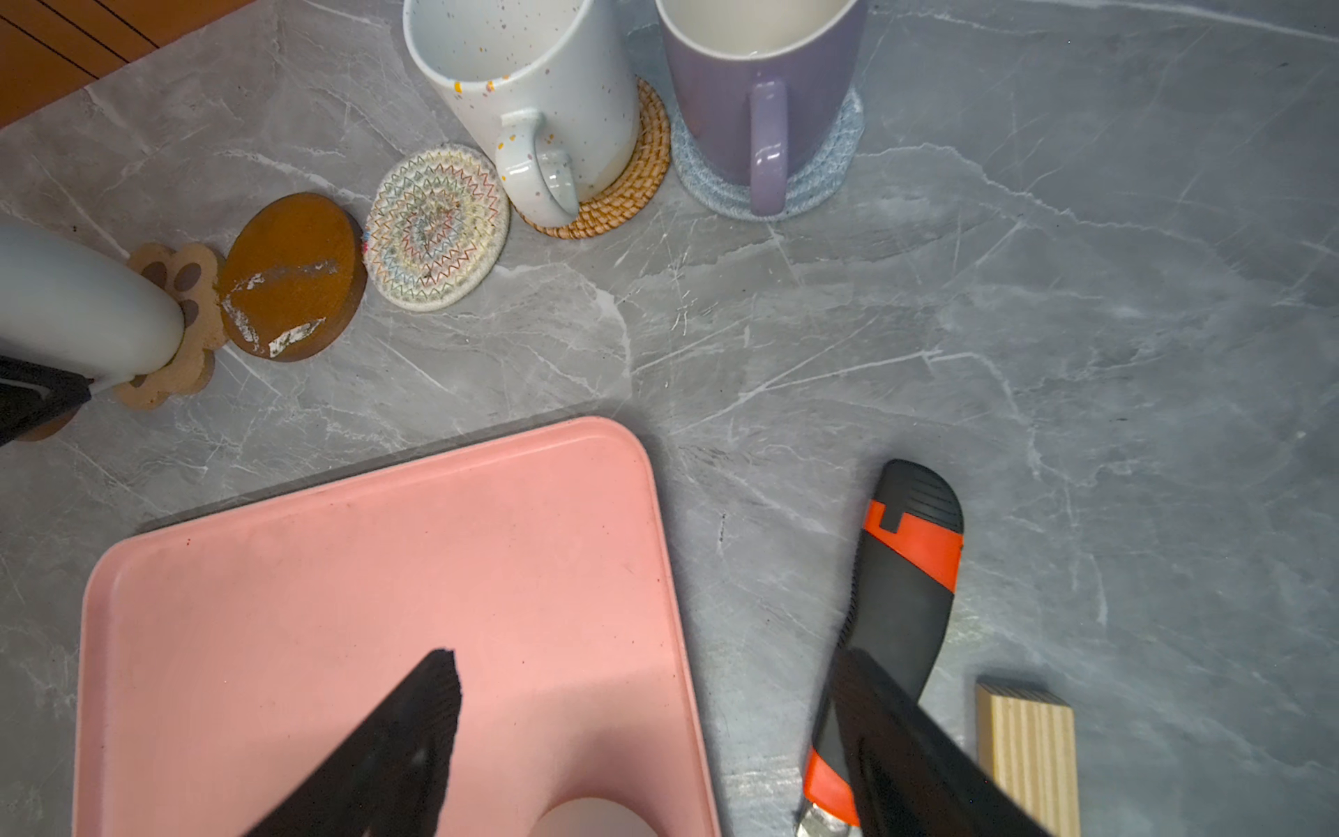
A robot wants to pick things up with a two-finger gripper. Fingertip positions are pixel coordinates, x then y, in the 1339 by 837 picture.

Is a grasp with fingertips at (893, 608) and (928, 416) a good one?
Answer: No

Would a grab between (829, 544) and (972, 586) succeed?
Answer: Yes

